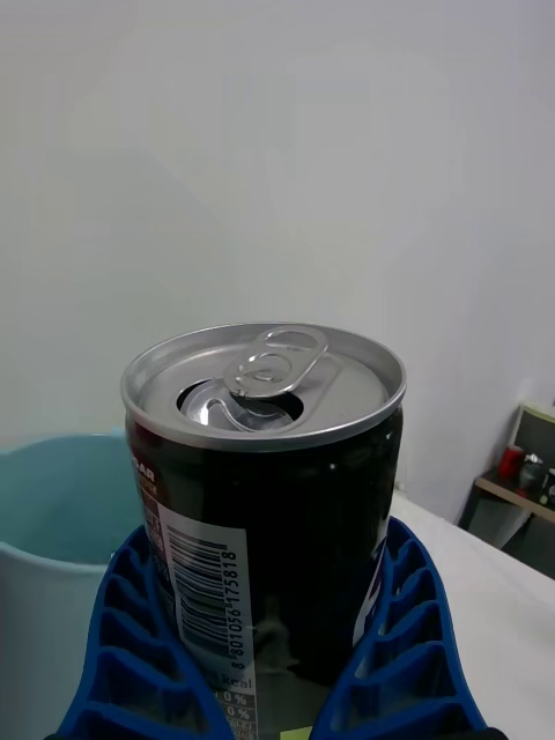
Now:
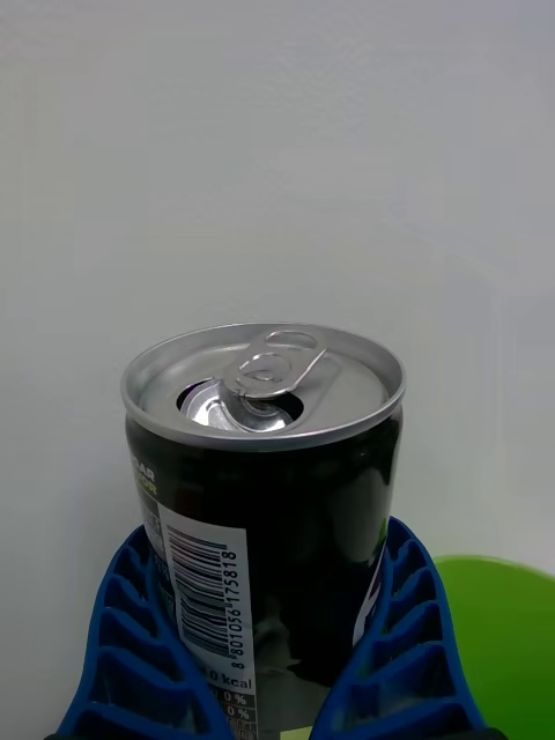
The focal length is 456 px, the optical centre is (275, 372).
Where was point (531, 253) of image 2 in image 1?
[308, 221]
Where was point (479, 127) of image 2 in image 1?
[274, 134]
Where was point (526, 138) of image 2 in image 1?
[303, 148]
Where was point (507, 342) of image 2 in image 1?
[293, 277]
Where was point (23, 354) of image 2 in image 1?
out of view
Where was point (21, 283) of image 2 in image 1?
out of view
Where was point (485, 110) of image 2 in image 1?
[278, 125]
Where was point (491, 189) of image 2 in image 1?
[282, 173]
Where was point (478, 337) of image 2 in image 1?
[273, 267]
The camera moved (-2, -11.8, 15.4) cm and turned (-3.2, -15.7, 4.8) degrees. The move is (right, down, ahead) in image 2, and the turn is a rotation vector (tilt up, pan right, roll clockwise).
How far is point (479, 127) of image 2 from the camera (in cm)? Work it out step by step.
Match in image 1: (274, 134)
Lens distortion: small
Without the rotation = (274, 134) rotated by (3.2, 15.7, -4.8) degrees = (381, 88)
Disparity in x = 381 - 479 = -98 px
Pixels from centre = 381 - 275 = 106 px
Depth = (focal length * move right - pixels from centre * move ahead) / disparity = (456 * (-2) - 106 * 15.4) / (-98) = (-912 - 1632.4) / (-98) = -2544.4 / (-98) = 26.0 cm
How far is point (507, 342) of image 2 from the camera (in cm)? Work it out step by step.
Match in image 1: (293, 277)
Lens distortion: small
Without the rotation = (293, 277) rotated by (3.2, 15.7, -4.8) degrees = (414, 238)
Disparity in y = 238 - 342 = -104 px
Pixels from centre = 238 - 372 = -134 px
Depth = (focal length * move down - pixels from centre * move ahead) / disparity = (456 * (-11.8) - (-134) * 15.4) / (-104) = (-5380.8 - (-2063.6)) / (-104) = -3317.2 / (-104) = 31.9 cm
